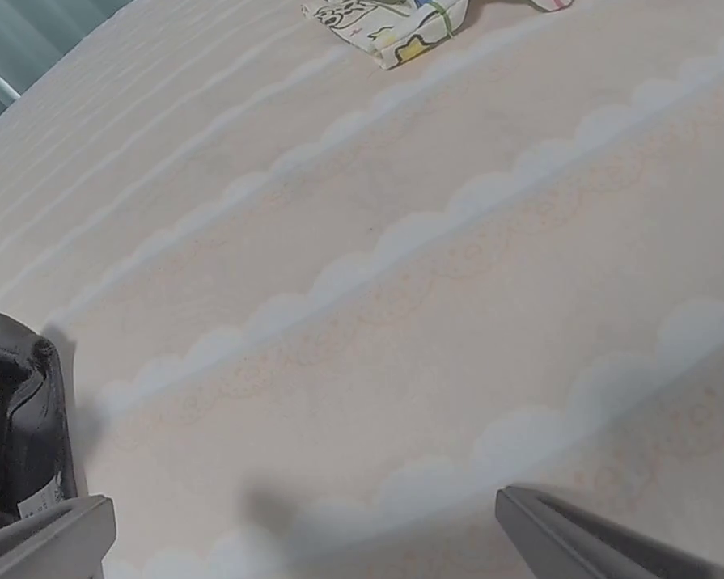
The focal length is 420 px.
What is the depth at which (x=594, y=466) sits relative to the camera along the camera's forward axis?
9.4 cm

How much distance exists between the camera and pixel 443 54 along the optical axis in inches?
7.81

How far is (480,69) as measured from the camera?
0.601 ft

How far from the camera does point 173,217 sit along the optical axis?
0.691 ft

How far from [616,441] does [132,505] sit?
0.16 m

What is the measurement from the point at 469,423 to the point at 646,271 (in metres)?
0.07

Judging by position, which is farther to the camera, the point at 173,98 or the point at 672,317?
the point at 173,98

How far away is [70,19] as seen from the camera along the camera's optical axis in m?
1.05

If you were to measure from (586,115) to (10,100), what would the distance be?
178.5 centimetres

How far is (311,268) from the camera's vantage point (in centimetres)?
15.9

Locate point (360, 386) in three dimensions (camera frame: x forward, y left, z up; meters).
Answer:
(0.128, 0.000, -0.030)

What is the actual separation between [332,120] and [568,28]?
0.13 meters

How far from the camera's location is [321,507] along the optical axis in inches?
4.39

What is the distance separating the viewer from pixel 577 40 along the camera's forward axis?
0.562 ft

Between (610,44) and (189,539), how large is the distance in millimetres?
261

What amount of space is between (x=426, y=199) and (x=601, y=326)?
2.97 inches

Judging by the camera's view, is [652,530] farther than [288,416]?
No

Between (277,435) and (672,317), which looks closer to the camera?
(672,317)

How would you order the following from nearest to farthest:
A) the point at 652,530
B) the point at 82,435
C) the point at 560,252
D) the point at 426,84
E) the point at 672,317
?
the point at 652,530
the point at 672,317
the point at 560,252
the point at 82,435
the point at 426,84

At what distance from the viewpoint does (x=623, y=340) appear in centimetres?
10.7

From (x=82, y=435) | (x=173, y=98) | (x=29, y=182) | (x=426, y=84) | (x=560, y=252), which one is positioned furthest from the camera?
(x=29, y=182)

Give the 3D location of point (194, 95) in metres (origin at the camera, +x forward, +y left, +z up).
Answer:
(0.290, 0.126, 0.151)

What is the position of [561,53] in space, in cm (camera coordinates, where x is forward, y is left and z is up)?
(17.0, -9.4, 10.5)
